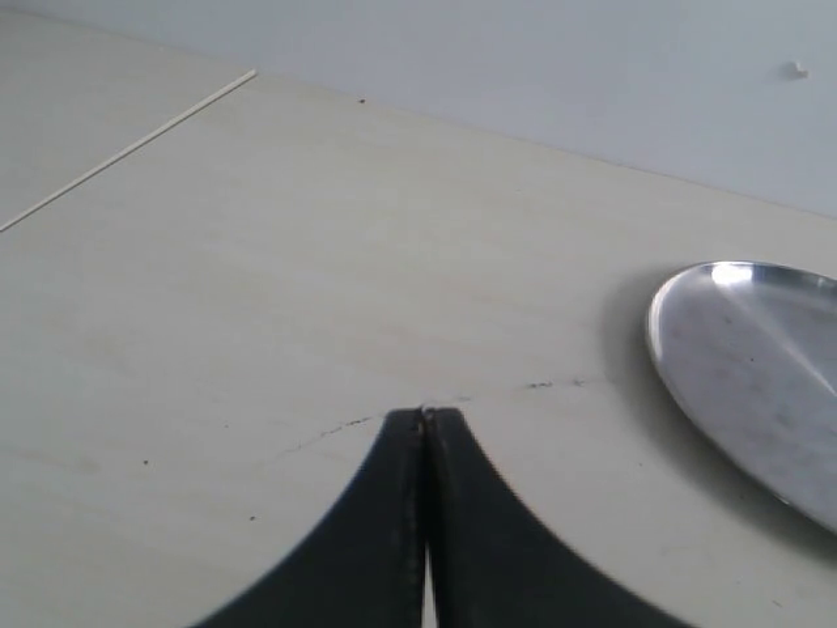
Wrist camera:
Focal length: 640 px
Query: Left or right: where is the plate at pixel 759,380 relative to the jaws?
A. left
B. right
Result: B.
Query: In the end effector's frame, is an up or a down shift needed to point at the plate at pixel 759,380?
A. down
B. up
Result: A.
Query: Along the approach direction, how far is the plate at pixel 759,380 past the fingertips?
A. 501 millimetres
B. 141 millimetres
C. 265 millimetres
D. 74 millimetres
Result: C.
